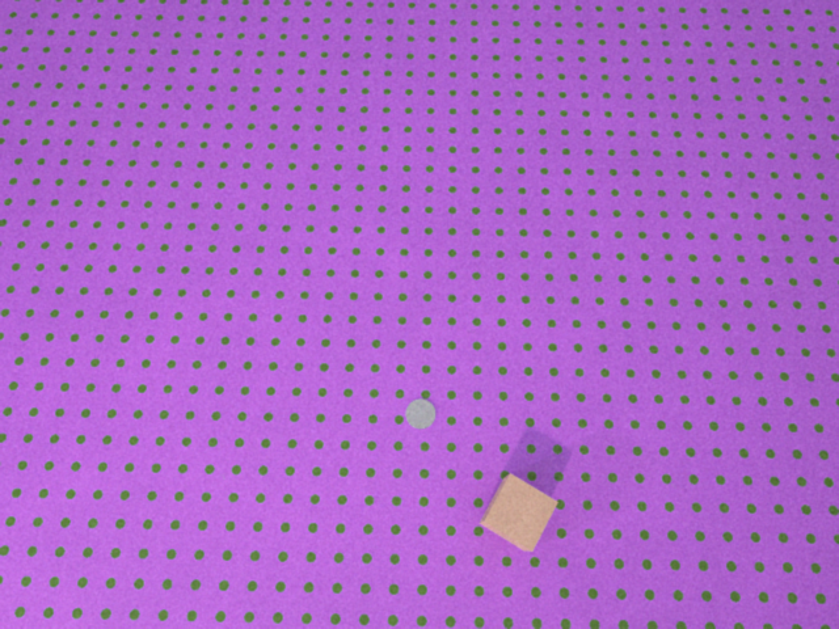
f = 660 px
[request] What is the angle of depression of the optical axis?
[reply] about 71 deg
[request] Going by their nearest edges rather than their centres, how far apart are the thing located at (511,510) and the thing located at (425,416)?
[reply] about 72mm
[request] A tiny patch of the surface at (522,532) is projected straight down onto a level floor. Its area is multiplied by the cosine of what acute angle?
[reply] about 0 deg
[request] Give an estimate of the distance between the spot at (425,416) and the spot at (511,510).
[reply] about 107mm
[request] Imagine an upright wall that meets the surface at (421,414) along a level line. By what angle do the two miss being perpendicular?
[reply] about 0 deg
